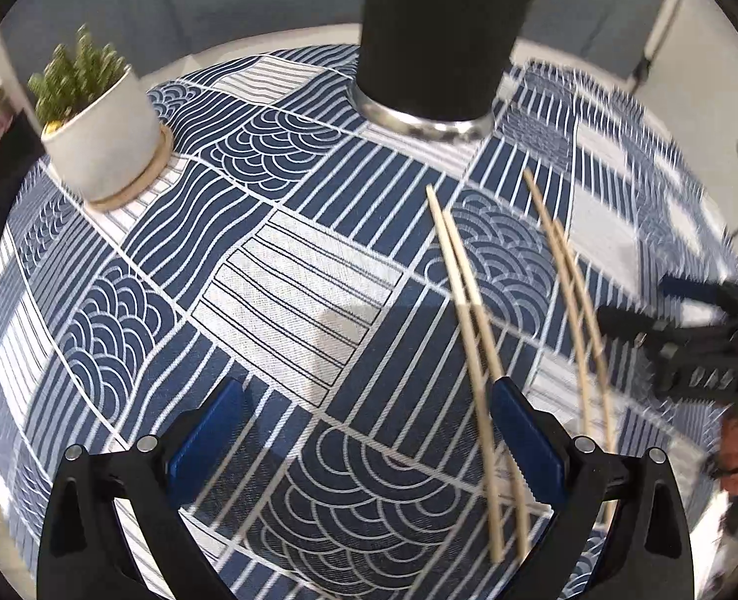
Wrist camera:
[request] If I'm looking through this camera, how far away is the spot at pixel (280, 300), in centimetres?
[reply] 12.9 centimetres.
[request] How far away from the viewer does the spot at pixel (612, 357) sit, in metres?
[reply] 0.132 metres.
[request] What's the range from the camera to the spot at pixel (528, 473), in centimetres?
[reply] 7.5 centimetres.
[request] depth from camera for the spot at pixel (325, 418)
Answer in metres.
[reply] 0.112 metres.
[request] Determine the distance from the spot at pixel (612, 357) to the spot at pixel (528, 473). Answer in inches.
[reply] 4.3 inches.
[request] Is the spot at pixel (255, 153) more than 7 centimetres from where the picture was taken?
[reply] Yes.
